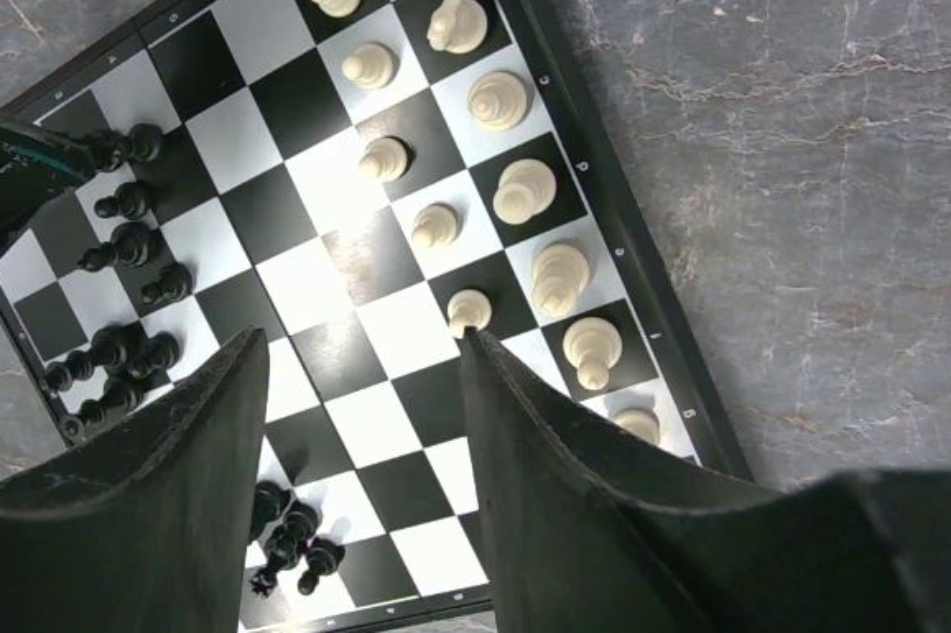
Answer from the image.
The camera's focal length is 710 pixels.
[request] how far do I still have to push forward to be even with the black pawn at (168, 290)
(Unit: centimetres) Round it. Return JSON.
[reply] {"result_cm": 10}
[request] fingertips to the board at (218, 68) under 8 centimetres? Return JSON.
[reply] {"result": false}
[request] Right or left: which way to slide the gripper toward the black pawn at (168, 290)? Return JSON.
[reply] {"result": "left"}
